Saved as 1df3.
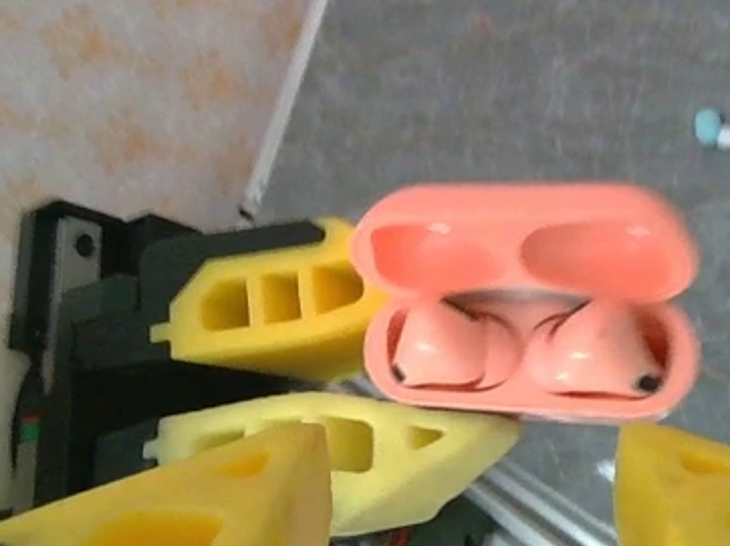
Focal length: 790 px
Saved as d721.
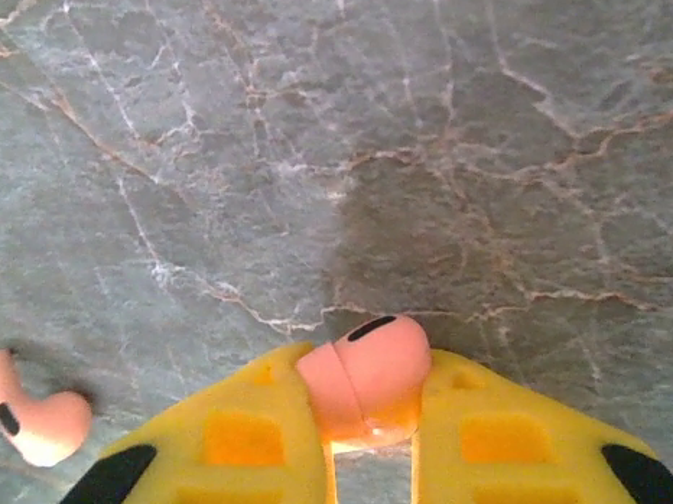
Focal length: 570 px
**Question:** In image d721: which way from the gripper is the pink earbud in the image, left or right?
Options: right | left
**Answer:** left

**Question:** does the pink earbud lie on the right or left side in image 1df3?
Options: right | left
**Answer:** right

